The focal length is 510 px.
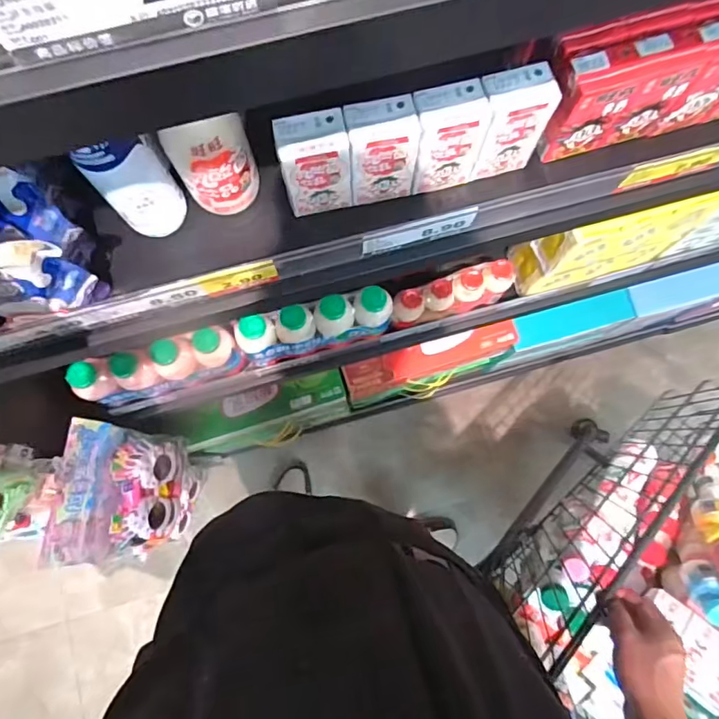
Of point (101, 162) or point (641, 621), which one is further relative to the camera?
point (641, 621)

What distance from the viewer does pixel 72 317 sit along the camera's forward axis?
372mm

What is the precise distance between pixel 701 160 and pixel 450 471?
1.085 m

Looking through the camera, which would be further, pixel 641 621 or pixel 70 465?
pixel 70 465

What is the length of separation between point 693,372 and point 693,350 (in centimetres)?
6.7

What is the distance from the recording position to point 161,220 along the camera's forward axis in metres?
0.402

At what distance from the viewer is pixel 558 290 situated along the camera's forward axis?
0.748 m

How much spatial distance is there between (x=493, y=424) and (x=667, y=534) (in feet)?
2.067

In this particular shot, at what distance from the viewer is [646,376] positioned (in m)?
1.390

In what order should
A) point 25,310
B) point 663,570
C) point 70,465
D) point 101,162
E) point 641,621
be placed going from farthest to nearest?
point 663,570, point 70,465, point 641,621, point 25,310, point 101,162

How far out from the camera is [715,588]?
0.700m

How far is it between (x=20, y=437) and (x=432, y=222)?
599 mm

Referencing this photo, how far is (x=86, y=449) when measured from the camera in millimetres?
645

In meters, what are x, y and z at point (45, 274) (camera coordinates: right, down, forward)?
(-0.200, -0.054, 0.324)

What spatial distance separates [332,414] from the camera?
3.919 ft

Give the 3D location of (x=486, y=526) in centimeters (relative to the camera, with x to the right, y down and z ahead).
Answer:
(33.8, 44.4, 135.3)

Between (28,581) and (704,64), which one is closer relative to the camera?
(704,64)

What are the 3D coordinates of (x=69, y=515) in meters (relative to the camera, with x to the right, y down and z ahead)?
(-0.358, 0.193, 0.628)

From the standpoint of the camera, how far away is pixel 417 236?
16.12 inches

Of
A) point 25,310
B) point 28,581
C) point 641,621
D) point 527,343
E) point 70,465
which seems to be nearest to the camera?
point 25,310

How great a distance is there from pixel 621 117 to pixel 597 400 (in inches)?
45.78

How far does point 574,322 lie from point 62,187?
0.998m

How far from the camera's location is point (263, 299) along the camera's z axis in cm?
44.3
